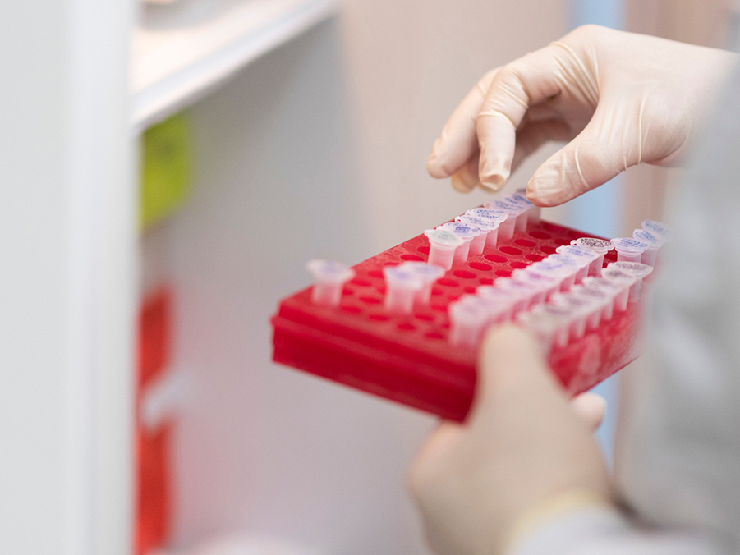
<question>What's the distance to the red plastic tube rack at (425, 332) from the camera position (mm)? Tell me briefly.</question>
<answer>Approximately 407 millimeters.</answer>
